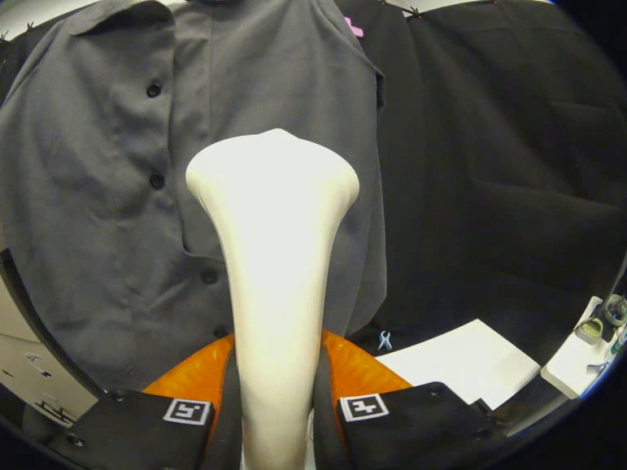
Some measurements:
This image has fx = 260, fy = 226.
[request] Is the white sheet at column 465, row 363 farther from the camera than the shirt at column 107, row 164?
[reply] yes
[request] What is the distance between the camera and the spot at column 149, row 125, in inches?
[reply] 7.3 inches
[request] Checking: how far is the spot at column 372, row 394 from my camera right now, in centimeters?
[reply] 7.3 centimeters
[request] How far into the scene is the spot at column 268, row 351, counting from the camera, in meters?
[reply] 0.101 meters
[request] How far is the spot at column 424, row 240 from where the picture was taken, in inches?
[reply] 42.7 inches
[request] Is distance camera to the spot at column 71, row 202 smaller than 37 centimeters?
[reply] yes
